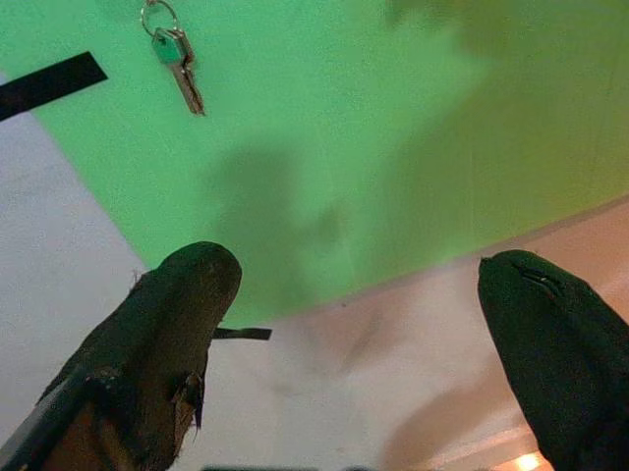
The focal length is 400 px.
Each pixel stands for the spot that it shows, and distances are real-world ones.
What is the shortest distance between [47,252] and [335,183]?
0.222 m

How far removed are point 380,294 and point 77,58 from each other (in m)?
0.314

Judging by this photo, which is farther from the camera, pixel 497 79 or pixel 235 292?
pixel 497 79

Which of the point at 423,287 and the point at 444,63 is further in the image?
the point at 423,287

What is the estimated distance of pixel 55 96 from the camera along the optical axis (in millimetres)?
235

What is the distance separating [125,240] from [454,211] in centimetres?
27.5

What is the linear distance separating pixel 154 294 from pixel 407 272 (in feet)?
1.121

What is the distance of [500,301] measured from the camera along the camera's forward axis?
0.089 m

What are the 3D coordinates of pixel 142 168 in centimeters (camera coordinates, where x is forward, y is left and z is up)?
(27.3, 12.0, 4.6)

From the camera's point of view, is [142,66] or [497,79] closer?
[142,66]

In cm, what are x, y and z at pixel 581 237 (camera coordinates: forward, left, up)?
(41.6, -27.5, -0.3)

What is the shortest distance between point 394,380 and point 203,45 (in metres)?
0.442

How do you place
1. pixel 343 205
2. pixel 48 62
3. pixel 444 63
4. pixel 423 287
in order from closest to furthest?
pixel 48 62, pixel 444 63, pixel 343 205, pixel 423 287

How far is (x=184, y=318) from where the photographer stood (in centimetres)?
7.4

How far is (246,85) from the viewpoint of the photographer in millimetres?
255

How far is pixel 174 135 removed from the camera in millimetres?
264

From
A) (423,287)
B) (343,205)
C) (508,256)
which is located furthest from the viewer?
(423,287)

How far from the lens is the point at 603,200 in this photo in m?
0.389

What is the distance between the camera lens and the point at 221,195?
29.9cm

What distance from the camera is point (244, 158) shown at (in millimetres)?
285

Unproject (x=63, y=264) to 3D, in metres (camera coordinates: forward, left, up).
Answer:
(0.305, 0.195, -0.023)

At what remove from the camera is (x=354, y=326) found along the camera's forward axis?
42.8 centimetres

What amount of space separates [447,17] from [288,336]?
1.024 feet
